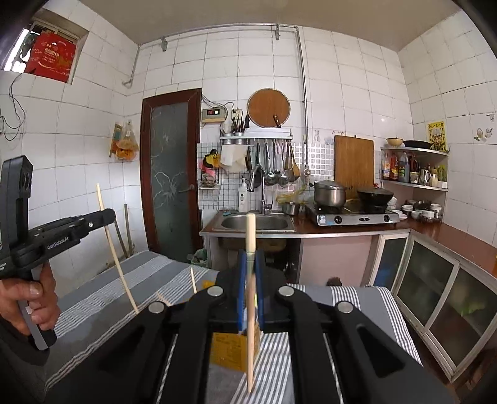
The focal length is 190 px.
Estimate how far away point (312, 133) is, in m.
1.52
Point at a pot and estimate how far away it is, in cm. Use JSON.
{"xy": [328, 192], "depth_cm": 122.4}
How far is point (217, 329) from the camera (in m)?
0.07
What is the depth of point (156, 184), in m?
1.71
